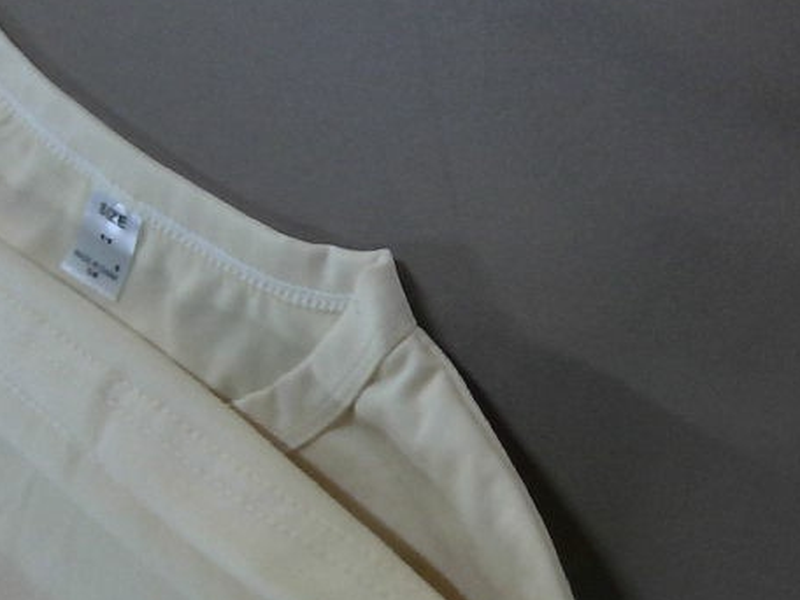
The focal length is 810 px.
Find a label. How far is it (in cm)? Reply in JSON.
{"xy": [102, 255], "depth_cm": 24.8}
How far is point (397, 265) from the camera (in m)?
0.214
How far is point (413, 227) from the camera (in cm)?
21.2
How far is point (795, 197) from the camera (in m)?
0.179
